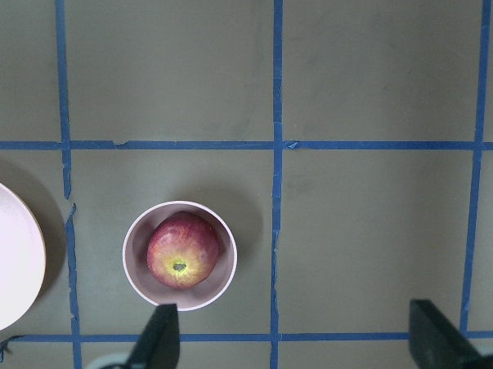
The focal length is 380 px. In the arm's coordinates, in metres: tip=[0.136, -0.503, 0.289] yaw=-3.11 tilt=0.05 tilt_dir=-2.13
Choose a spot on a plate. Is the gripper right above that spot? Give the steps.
Plate: pixel (22, 246)
Going straight down, the gripper lands at: (268, 209)
Gap right in the image ~ -0.286 m
Gap up in the image ~ -0.035 m
Image right, in the arm's axes = (cos(yaw), sin(yaw)) = (cos(-3.11), sin(-3.11)) = (-1.000, -0.032)
Image up, in the arm's axes = (-sin(yaw), cos(yaw)) = (0.032, -1.000)
Move = gap right * image right + gap up * image up = -0.286 * (-1.000, -0.032) + (-0.035) * (0.032, -1.000) = (0.285, 0.044) m
Target = tip + move = (0.136, -0.503) + (0.285, 0.044) = (0.421, -0.459) m
Length of the move = sqrt(0.285**2 + 0.044**2) = 0.288 m
Lined up (within 0.02 m)? 0.288 >= 0.02, so no
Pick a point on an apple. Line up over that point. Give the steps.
Apple: pixel (184, 246)
Going straight down, the gripper lands at: (268, 209)
Gap right in the image ~ -0.088 m
Gap up in the image ~ -0.026 m
Image right, in the arm's axes = (cos(yaw), sin(yaw)) = (cos(-3.11), sin(-3.11)) = (-1.000, -0.032)
Image up, in the arm's axes = (-sin(yaw), cos(yaw)) = (0.032, -1.000)
Move = gap right * image right + gap up * image up = -0.088 * (-1.000, -0.032) + (-0.026) * (0.032, -1.000) = (0.087, 0.029) m
Target = tip + move = (0.136, -0.503) + (0.087, 0.029) = (0.223, -0.474) m
Length of the move = sqrt(0.087**2 + 0.029**2) = 0.092 m
Lined up already (within 0.02 m)? 0.092 >= 0.02, so no
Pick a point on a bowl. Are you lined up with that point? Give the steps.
Bowl: pixel (197, 297)
Going straight down, the gripper lands at: (268, 209)
Gap right in the image ~ -0.082 m
Gap up in the image ~ -0.091 m
Image right, in the arm's axes = (cos(yaw), sin(yaw)) = (cos(-3.11), sin(-3.11)) = (-1.000, -0.032)
Image up, in the arm's axes = (-sin(yaw), cos(yaw)) = (0.032, -1.000)
Move = gap right * image right + gap up * image up = -0.082 * (-1.000, -0.032) + (-0.091) * (0.032, -1.000) = (0.079, 0.094) m
Target = tip + move = (0.136, -0.503) + (0.079, 0.094) = (0.215, -0.409) m
Length of the move = sqrt(0.079**2 + 0.094**2) = 0.123 m
Lined up (within 0.02 m)? 0.123 >= 0.02, so no
